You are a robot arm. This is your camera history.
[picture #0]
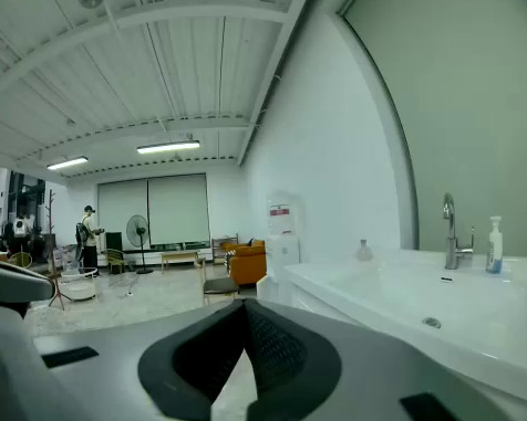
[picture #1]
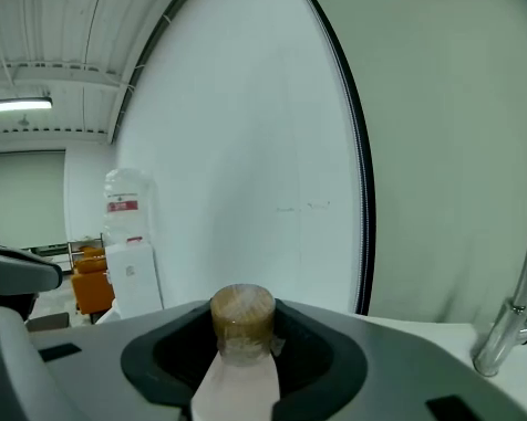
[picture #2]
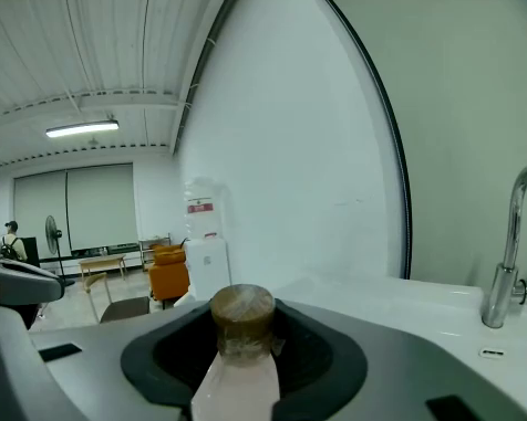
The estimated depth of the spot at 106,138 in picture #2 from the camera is 8 feet.
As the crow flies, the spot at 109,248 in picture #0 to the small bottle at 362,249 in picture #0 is 16 feet.
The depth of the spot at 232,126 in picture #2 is 3 feet.
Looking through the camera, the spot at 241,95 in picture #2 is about 3 feet away.
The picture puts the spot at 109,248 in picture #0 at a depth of 10 feet.
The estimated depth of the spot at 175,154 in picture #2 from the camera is 12 feet.
